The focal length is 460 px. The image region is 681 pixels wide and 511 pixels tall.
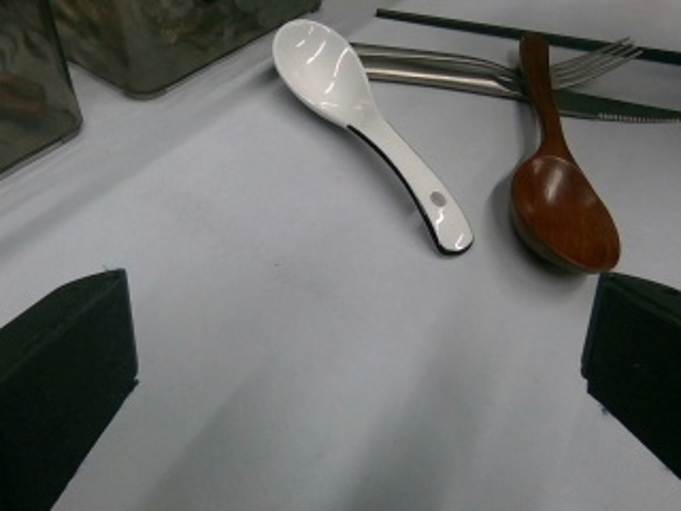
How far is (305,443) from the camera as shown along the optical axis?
0.121 m

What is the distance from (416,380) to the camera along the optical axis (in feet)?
0.455

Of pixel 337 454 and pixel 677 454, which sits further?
pixel 337 454

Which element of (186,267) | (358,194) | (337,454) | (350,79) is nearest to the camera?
(337,454)

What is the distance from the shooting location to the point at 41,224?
0.149 meters

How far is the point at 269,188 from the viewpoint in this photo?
0.178 metres

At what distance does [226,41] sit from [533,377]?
0.652 feet

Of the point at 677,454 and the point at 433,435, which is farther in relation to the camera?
the point at 433,435

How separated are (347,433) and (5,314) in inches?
4.07

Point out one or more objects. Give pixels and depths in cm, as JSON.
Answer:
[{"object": "knife", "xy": [611, 103], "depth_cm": 26.0}, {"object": "fork", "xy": [494, 69], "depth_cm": 25.8}, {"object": "brown wooden spoon", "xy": [558, 192], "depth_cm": 18.2}, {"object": "white ceramic spoon", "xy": [367, 118], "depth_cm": 19.9}]

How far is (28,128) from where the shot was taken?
0.159m

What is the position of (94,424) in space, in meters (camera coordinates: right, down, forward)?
(-0.040, 0.027, 0.072)

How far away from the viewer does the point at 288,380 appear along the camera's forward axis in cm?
13.1

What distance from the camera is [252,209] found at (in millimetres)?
170

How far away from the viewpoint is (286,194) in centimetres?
17.7

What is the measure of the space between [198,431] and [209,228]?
70mm

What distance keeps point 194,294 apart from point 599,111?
23.1 cm

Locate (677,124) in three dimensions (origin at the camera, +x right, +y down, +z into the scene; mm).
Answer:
(185, -72, 262)
